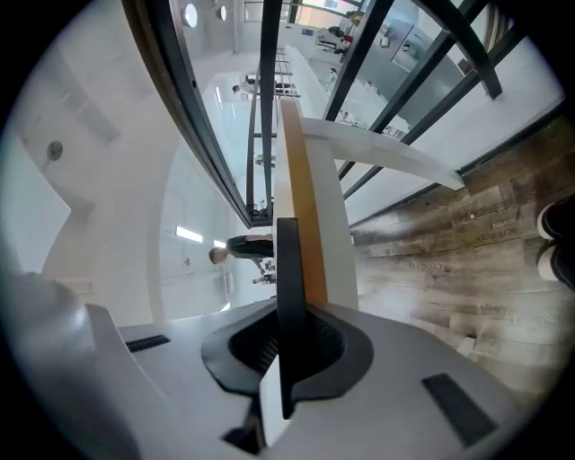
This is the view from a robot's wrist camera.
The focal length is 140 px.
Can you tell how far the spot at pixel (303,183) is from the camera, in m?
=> Close to 0.144 meters.
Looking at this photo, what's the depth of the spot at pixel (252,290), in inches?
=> 243.5 inches, roughly.
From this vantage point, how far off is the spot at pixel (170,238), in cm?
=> I'd estimate 293.6 centimeters.
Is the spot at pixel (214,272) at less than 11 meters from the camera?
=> Yep.
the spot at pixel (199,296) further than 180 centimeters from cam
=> Yep.
